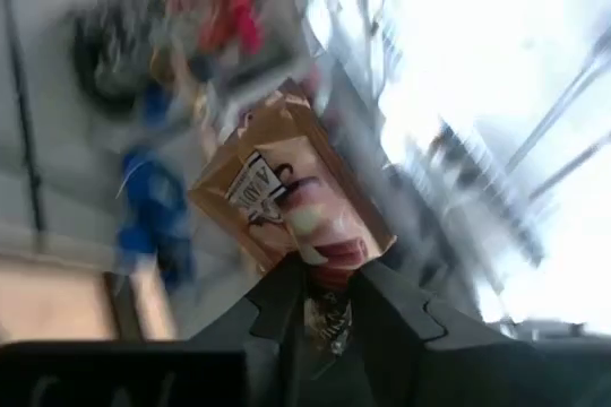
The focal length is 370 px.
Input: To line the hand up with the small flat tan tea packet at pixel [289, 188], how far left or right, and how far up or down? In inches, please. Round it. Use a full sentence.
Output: Before approaching the small flat tan tea packet at pixel [289, 188], the arm must first move 0 inches to the left and 1 inch up.
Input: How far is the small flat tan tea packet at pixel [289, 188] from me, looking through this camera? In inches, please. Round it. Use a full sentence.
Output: Measured from the camera, the small flat tan tea packet at pixel [289, 188] is 4 inches away.
